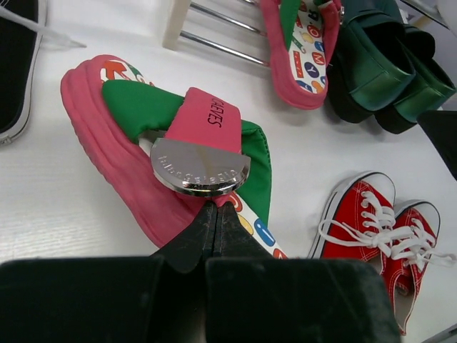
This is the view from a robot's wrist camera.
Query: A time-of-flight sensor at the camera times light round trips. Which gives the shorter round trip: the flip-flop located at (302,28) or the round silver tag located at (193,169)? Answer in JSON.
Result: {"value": "the round silver tag"}
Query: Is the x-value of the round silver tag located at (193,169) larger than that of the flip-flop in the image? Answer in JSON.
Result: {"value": "no"}
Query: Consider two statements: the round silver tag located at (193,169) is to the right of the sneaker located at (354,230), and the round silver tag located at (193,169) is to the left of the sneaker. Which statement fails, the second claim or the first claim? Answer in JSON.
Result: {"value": "the first claim"}
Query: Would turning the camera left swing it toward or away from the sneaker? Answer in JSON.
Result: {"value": "away from"}
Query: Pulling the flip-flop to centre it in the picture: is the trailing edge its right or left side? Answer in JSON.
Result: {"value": "right"}
